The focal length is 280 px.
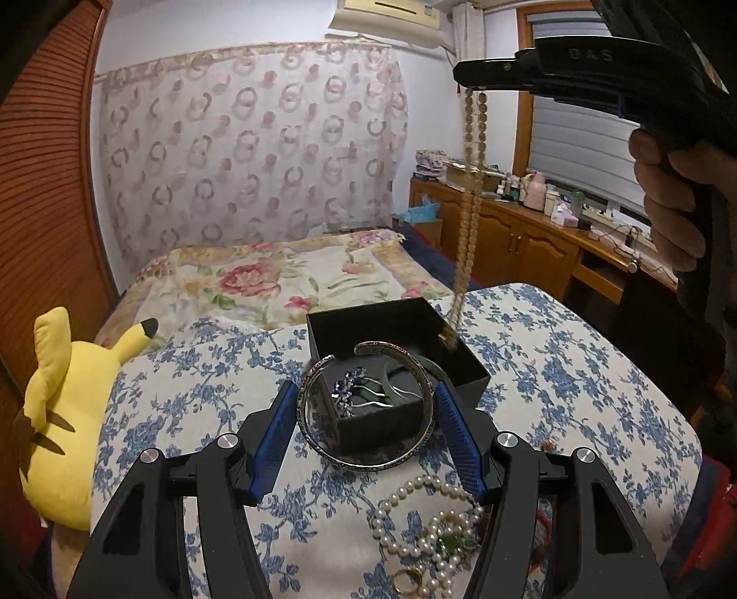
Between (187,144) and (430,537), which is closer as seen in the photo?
(430,537)

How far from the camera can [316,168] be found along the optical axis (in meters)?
1.845

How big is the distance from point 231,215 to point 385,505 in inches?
80.69

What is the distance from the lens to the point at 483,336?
0.348 m

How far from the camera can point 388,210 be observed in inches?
86.53

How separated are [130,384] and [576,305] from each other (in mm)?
1779

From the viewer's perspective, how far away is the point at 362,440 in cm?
20.1

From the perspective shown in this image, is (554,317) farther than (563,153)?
No

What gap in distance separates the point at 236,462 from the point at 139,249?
7.443 ft

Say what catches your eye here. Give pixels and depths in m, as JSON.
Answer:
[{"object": "black box", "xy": [465, 369], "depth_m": 0.243}, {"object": "blue-flowered cloth", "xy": [576, 369], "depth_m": 0.293}, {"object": "green stone", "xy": [453, 543], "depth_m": 0.138}]

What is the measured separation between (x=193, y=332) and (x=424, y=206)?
169.9 centimetres

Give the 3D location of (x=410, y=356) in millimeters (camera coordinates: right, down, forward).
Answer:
(20, 21, 134)

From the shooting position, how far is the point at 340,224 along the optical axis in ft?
7.022

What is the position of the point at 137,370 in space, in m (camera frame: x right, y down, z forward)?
(-0.283, 0.069, 0.257)

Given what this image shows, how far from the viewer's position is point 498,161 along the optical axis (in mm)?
1765

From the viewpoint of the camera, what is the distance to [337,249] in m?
1.303

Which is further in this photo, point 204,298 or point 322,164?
point 322,164

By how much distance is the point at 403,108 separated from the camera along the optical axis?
1779 millimetres
